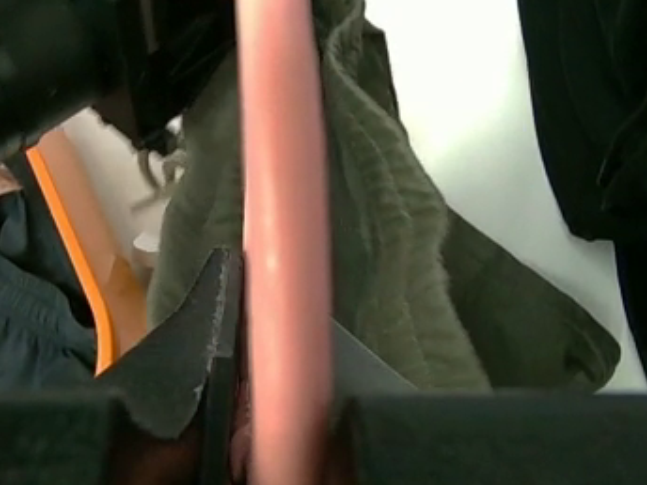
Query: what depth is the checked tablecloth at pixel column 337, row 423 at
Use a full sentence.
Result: No checked tablecloth in view, so I can't say.
Query: How far away does the olive shorts at pixel column 403, row 217 sit from the point where this was shot? Use a full sentence.
Result: The camera sees the olive shorts at pixel column 403, row 217 at a depth of 10 inches.
